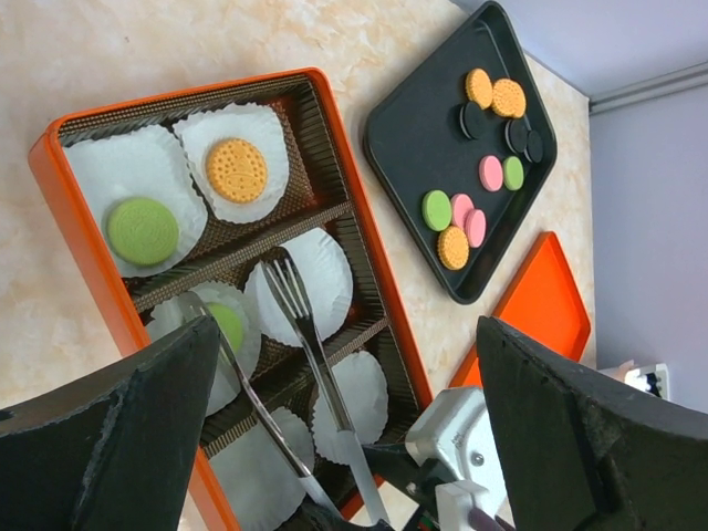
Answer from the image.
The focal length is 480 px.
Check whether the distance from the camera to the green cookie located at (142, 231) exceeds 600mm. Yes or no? no
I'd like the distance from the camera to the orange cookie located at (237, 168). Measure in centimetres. 35.1cm
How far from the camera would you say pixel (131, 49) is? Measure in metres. 0.317m
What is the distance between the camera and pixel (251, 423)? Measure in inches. 12.8in
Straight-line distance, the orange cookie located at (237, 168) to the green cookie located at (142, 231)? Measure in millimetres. 85mm
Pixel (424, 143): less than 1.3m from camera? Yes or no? yes
